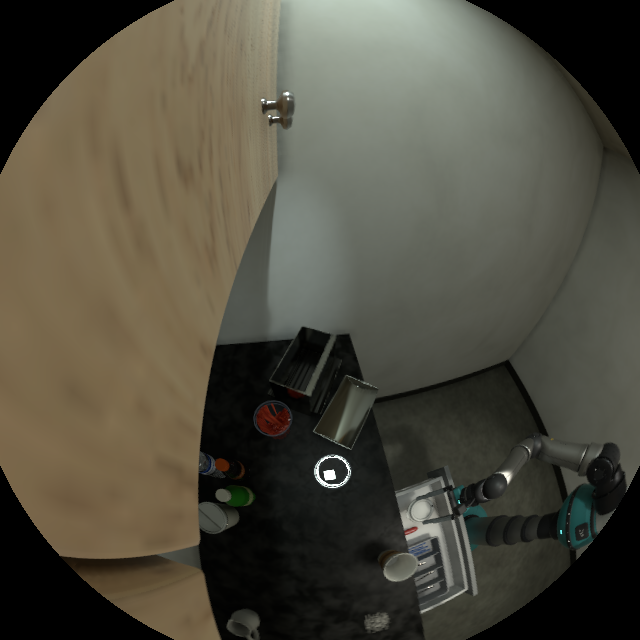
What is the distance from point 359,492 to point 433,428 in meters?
1.223

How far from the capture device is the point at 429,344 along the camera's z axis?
1093 millimetres

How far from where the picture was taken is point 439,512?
44.8 centimetres

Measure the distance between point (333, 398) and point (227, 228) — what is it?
2.201 feet

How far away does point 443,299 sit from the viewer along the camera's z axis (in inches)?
33.77

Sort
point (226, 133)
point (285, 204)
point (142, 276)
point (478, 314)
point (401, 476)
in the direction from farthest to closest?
1. point (401, 476)
2. point (478, 314)
3. point (285, 204)
4. point (226, 133)
5. point (142, 276)

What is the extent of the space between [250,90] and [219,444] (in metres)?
0.776

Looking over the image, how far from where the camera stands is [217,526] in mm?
279

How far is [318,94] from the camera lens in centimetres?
30.6

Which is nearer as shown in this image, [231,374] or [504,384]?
[231,374]

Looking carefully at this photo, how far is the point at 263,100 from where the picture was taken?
0.118 m

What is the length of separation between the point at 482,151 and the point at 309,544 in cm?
131.1

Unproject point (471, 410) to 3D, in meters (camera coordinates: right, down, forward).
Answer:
(1.327, 0.793, 1.405)

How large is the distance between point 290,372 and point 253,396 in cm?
16.0

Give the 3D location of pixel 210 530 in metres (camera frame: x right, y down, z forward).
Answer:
(-0.256, 0.493, 0.269)

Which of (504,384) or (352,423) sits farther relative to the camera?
(504,384)

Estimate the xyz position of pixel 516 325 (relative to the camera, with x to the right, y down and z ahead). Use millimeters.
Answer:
(1593, 45, 1194)

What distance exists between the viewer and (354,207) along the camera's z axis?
1.789 ft

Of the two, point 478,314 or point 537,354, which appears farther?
point 537,354

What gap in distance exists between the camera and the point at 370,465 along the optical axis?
519 mm

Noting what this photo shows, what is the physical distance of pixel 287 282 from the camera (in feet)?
2.277

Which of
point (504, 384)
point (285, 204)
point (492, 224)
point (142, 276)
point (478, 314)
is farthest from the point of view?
point (504, 384)
